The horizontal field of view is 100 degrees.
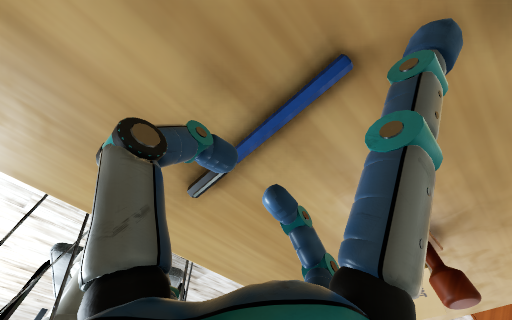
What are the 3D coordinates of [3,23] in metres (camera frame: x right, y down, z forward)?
(-0.128, -0.069, 0.110)

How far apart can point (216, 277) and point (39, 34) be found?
194.3 cm

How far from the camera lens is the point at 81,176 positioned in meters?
0.168

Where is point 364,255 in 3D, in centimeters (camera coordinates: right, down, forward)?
(2.2, 1.9, 4.4)

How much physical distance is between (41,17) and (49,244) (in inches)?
78.39

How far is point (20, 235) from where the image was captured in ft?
4.642

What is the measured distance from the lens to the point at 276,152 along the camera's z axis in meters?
0.157

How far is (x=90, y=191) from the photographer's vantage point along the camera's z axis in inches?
6.98

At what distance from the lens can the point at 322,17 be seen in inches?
4.32

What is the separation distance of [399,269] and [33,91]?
7.61 inches

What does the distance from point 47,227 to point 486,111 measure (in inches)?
77.46

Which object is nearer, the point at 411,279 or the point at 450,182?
the point at 411,279

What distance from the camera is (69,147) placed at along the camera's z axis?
15.3 centimetres

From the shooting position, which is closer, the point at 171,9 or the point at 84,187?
the point at 171,9

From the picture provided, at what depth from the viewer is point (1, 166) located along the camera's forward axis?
0.162 meters

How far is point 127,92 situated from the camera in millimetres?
131

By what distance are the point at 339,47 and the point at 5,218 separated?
6.614ft

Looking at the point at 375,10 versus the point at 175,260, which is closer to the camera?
the point at 375,10

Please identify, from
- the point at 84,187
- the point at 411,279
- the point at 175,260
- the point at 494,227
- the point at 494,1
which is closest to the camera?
the point at 411,279

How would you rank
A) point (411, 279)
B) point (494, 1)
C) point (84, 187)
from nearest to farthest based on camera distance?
point (411, 279), point (494, 1), point (84, 187)

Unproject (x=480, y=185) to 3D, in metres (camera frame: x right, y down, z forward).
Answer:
(0.184, 0.021, 0.178)

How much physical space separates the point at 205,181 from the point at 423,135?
0.438 ft

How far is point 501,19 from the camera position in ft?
0.364
